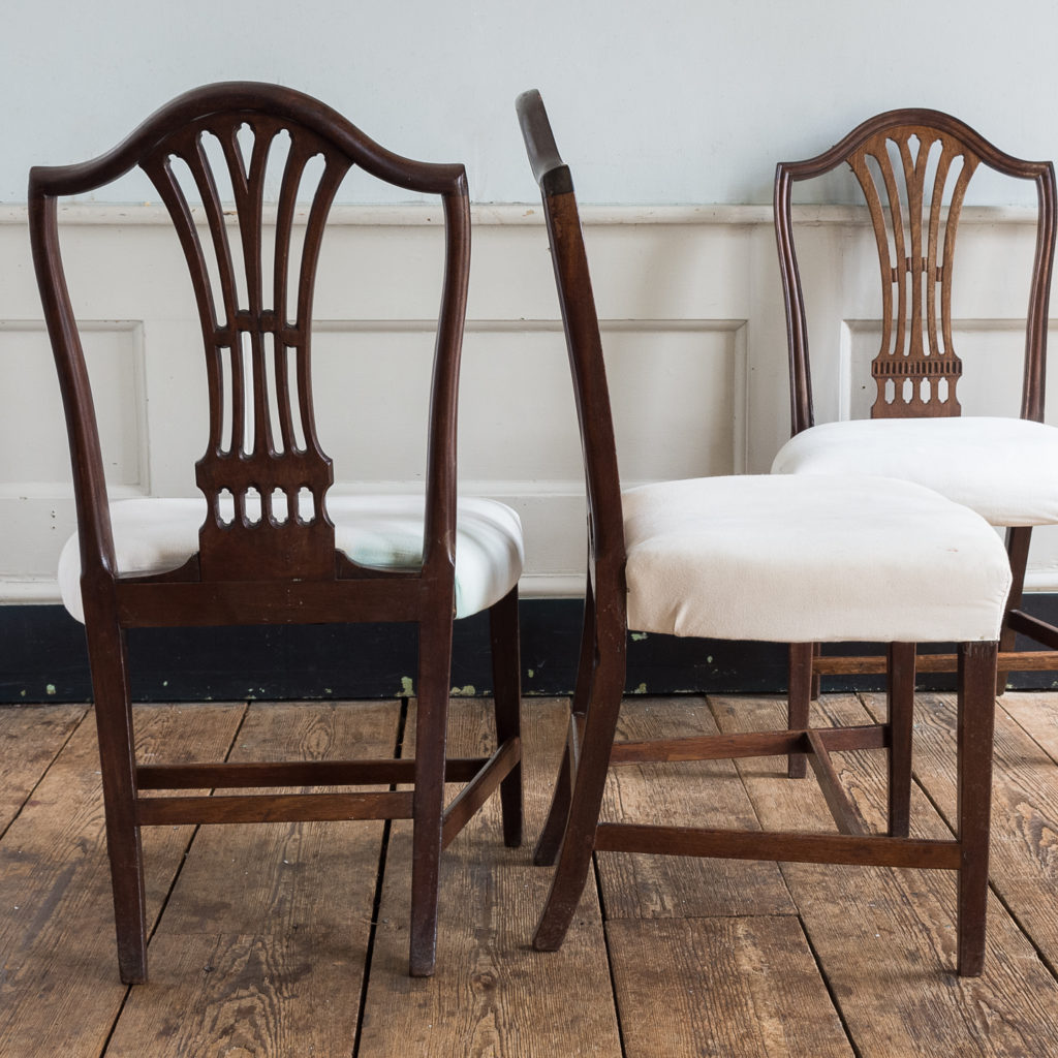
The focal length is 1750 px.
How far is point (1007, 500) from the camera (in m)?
2.362
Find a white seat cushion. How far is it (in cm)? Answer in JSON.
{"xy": [353, 536], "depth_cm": 194.5}
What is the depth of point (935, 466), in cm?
239.8
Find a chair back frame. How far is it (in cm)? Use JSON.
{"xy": [583, 365], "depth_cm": 189.6}
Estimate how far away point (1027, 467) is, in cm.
238.4
